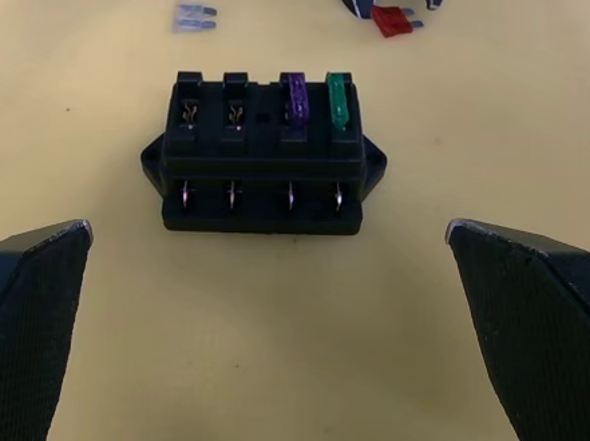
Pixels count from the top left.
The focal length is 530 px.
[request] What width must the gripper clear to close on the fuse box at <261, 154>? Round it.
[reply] 5 cm
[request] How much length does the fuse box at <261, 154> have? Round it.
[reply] 8 cm
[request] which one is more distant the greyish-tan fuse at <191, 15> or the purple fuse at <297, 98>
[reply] The greyish-tan fuse
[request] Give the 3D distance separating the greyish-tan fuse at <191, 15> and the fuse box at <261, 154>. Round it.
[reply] 11 cm
